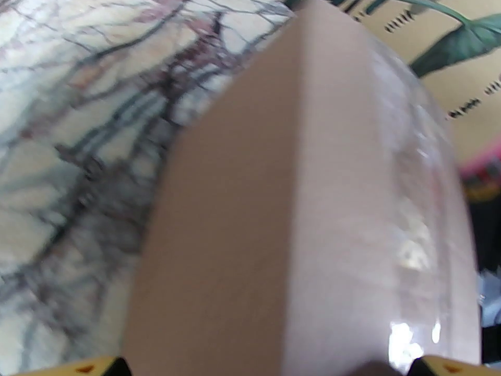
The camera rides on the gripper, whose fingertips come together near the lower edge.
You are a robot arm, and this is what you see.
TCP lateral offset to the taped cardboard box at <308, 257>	0.6 inches to the right.
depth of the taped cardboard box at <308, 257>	3.6 inches.
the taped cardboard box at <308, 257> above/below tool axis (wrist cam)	1.1 inches up.
